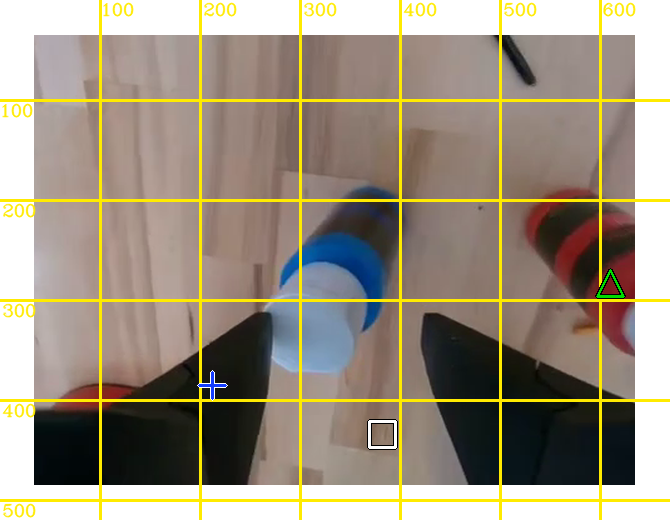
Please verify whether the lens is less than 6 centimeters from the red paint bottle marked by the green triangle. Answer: nope
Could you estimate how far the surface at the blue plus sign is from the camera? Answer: From the lens, the surface at the blue plus sign is about 6.6 centimeters away.
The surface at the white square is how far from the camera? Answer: The depth of the surface at the white square is 25.5 centimeters.
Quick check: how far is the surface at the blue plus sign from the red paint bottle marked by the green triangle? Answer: The distance of the surface at the blue plus sign from the red paint bottle marked by the green triangle is about 12.1 centimeters.
